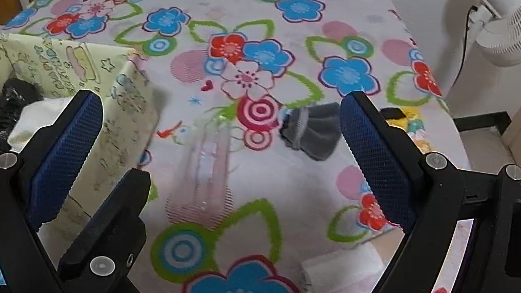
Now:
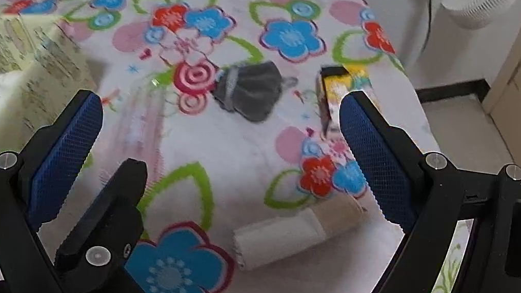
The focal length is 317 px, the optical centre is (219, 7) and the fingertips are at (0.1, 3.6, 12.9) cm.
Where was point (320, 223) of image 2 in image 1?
[378, 255]
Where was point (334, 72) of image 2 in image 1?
[392, 114]
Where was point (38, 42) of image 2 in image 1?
[106, 74]
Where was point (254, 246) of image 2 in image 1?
[321, 277]
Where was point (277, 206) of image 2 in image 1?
[339, 240]
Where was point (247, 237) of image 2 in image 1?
[315, 269]
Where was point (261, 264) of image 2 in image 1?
out of view
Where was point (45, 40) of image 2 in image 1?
[118, 75]
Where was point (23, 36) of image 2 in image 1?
[87, 64]
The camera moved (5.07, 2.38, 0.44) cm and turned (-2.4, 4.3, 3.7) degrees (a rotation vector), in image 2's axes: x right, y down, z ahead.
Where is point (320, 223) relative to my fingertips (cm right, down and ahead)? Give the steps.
In image 1: (378, 255)
Lens distortion: too large to triangulate
Depth by eye ≈ 17.4 cm
Right of the camera ≈ 7.0 cm
Down from the camera ≈ 15.0 cm
From the fingertips = (right, down, depth) - fingertips = (7.0, 15.0, 17.4) - (0.1, 3.6, 12.9) = (6.9, 11.4, 4.5) cm
If I closed now, would that point be between the fingertips? no
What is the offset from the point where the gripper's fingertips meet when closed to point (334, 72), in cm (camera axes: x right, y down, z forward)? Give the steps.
In image 1: (392, 114)
Lens distortion: too large to triangulate
Depth by eye ≈ 28.9 cm
Right of the camera ≈ 11.2 cm
Down from the camera ≈ 6.3 cm
From the fingertips = (right, down, depth) - fingertips = (11.2, 6.3, 28.9) - (0.1, 3.6, 12.9) = (11.1, 2.7, 16.0) cm
If I closed now, would that point be between the fingertips? no
